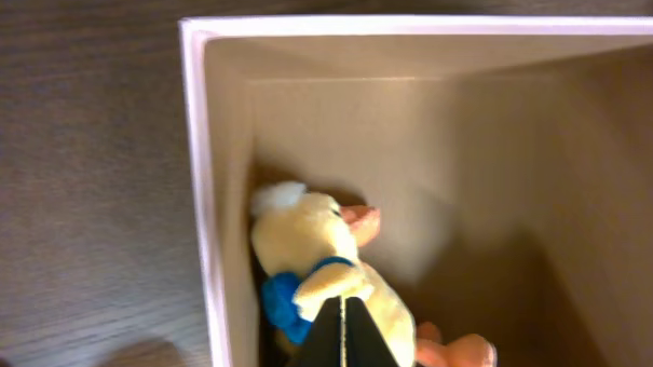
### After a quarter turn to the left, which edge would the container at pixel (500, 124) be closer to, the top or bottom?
top

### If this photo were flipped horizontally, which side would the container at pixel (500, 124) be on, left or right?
left

